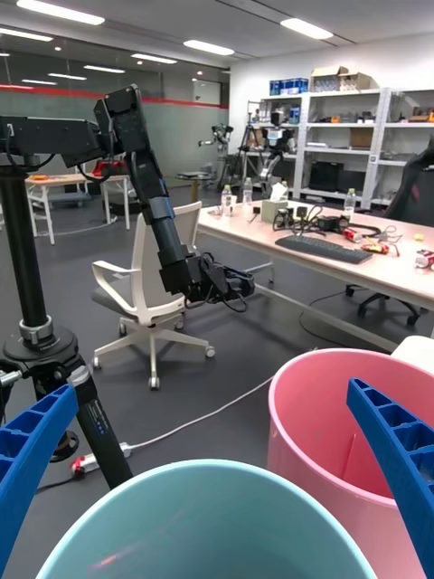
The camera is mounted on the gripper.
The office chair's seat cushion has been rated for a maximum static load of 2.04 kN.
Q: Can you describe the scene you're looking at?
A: I'm in an office or lab with a dark grey floor, and two open plastic bins, one pale turquoise and one pink, are right in front of me. A black robot arm on a stand is on the left, near a light-coloured office chair. Further back are a long table with a keyboard, bottles and cables on it, and white shelves holding boxes.
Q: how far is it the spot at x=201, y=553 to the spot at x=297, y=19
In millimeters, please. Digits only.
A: 6619
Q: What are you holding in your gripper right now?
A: Nothing visible between the fingers
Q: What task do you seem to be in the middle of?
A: Unclear; perhaps something involving the bins
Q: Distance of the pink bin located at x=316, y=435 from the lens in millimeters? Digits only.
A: 365
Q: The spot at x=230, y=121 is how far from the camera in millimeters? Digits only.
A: 7862
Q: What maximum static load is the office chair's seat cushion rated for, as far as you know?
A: The office chair's seat cushion is rated for a maximum static load of 2.04 kN.
